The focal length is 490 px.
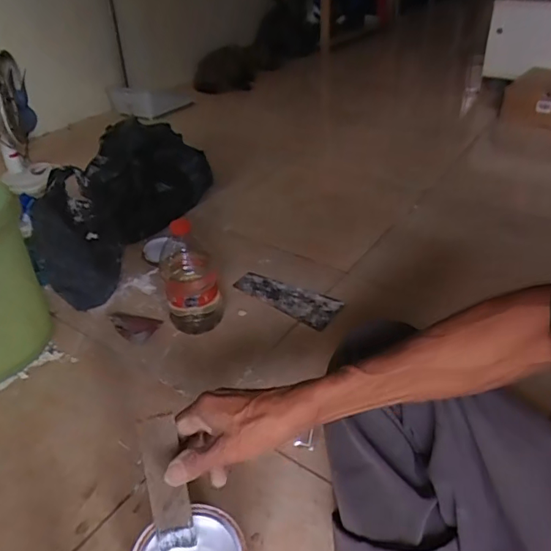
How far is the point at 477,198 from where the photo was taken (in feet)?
4.354

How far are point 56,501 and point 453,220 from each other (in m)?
1.086

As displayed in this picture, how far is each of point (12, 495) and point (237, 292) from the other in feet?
1.578

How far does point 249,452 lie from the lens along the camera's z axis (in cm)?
41.4

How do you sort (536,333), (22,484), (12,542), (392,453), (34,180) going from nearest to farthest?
(536,333)
(392,453)
(12,542)
(22,484)
(34,180)

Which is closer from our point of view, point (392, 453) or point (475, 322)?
point (475, 322)

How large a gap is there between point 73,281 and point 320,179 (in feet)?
2.084

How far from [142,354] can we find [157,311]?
0.101 meters

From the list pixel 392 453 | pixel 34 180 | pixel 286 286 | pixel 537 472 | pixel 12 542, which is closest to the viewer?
pixel 537 472

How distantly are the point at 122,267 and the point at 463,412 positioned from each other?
75.1cm

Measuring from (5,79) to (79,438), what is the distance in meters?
1.061

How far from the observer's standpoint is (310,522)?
580mm

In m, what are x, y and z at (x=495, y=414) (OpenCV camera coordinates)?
(0.206, 0.130, 0.457)

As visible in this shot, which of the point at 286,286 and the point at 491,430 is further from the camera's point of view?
the point at 286,286

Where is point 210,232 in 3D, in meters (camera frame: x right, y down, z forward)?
(-0.153, -0.102, 1.160)

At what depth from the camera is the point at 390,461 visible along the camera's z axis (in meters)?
0.470

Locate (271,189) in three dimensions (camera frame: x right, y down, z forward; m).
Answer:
(-0.010, -0.220, 1.251)

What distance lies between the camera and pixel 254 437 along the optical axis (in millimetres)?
409

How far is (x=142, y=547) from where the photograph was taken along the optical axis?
450 mm

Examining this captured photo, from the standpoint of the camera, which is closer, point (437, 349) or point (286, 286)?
point (437, 349)

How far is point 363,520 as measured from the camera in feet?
1.506

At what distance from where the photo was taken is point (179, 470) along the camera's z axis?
416 mm

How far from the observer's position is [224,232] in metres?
1.152
